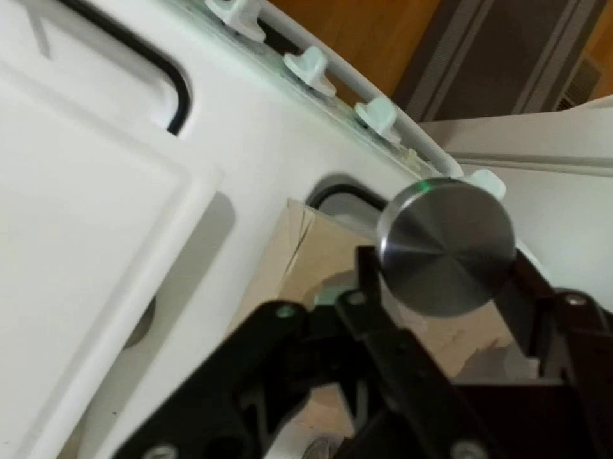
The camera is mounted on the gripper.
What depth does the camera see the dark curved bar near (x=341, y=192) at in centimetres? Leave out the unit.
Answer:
34.6
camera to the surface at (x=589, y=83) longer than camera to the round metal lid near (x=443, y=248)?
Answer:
Yep.
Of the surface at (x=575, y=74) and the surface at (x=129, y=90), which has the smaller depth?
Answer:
surface at (x=129, y=90)
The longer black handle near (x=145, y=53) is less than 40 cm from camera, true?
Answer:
Yep.
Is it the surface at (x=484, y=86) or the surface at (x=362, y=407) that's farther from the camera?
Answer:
surface at (x=484, y=86)
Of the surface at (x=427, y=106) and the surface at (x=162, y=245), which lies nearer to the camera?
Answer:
surface at (x=162, y=245)
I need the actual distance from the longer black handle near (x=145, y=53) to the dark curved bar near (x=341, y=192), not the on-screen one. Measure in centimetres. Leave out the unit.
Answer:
15.6
